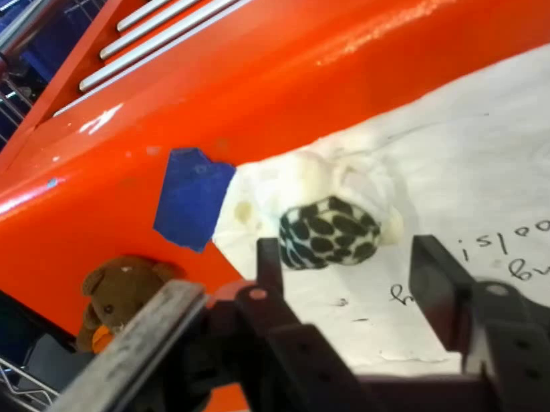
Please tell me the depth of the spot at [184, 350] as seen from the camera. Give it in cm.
10.8 cm
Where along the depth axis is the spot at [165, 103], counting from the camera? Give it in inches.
8.0 in
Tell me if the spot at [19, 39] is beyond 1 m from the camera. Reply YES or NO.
NO
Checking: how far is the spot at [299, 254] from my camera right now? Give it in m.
0.217 m
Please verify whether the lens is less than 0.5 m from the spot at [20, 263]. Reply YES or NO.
YES
